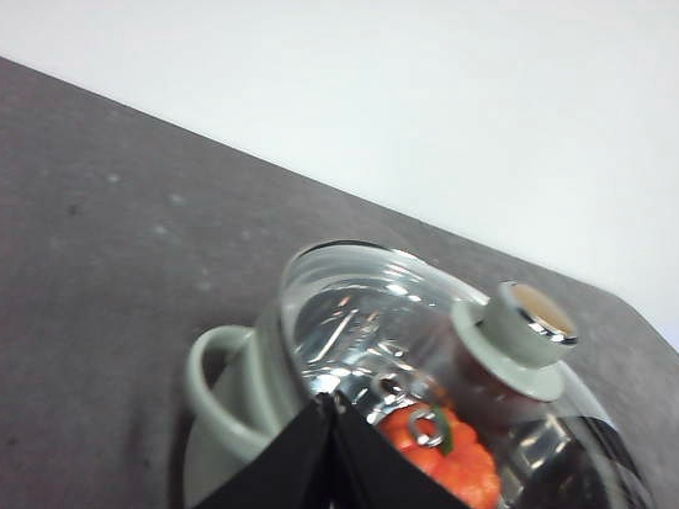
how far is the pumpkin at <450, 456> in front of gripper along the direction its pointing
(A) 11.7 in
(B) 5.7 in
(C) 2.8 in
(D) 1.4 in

(B) 5.7 in

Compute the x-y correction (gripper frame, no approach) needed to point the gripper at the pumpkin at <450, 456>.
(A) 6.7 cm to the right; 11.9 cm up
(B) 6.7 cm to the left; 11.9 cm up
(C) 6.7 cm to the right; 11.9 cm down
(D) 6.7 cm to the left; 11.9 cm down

(C) 6.7 cm to the right; 11.9 cm down

